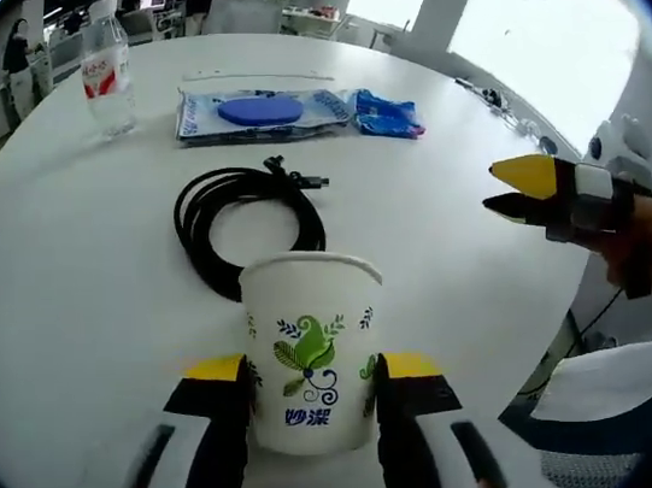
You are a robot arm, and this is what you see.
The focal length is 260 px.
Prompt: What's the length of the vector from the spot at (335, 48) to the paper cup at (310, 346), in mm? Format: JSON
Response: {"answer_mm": 955}

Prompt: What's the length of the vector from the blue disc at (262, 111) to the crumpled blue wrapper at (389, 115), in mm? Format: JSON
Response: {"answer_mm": 201}

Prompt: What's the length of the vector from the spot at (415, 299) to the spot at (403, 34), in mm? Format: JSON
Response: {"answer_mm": 3146}

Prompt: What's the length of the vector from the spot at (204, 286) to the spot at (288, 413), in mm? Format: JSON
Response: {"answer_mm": 102}

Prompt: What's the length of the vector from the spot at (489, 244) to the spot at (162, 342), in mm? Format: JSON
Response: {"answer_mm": 323}

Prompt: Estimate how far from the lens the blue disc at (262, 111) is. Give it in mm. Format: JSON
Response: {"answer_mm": 265}

